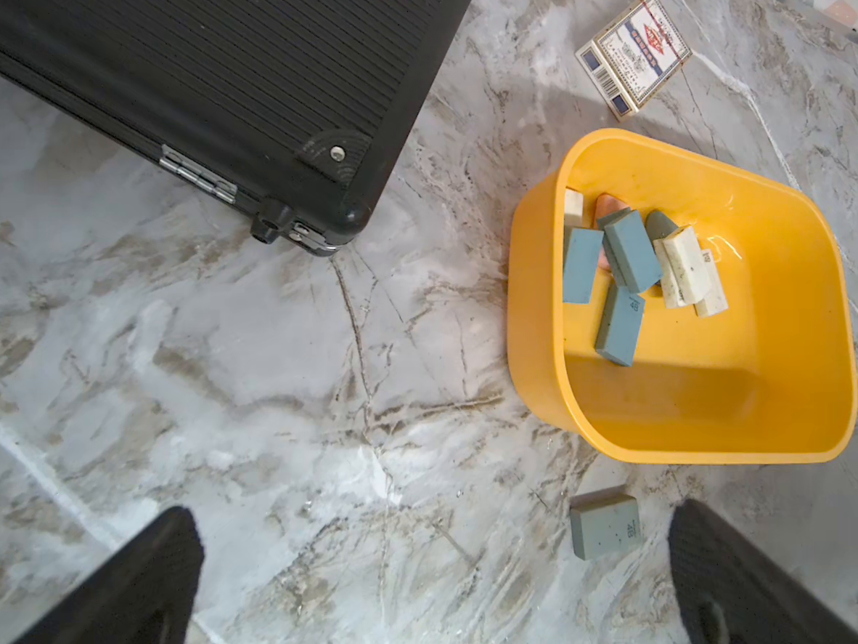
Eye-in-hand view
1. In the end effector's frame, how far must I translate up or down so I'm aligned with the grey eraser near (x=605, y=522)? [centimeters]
17.6 down
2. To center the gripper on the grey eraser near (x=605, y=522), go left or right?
right
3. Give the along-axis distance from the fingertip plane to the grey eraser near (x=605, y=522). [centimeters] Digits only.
12.8
